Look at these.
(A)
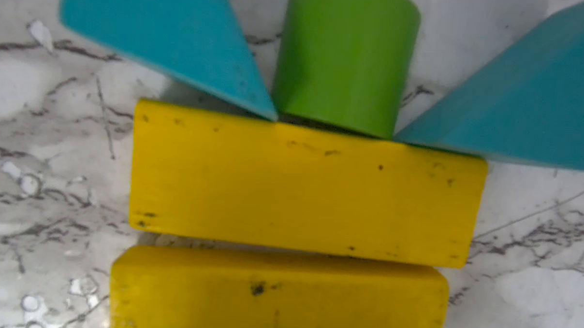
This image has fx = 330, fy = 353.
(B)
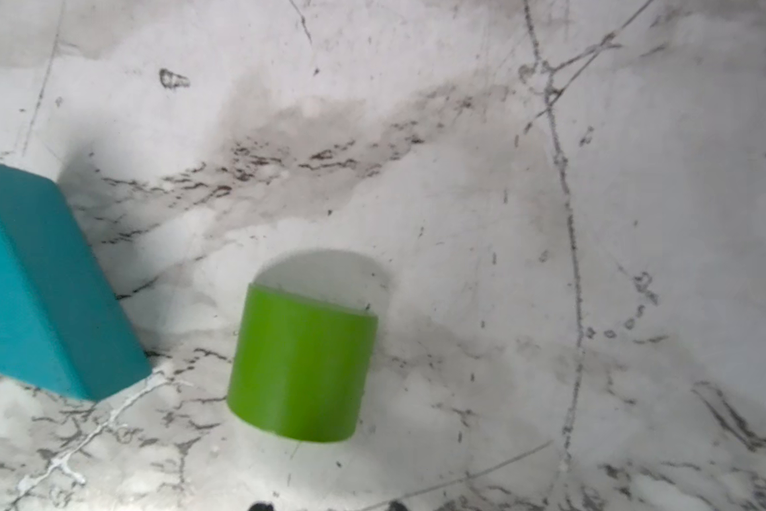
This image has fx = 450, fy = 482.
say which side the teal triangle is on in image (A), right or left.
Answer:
right
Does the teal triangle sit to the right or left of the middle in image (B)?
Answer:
left
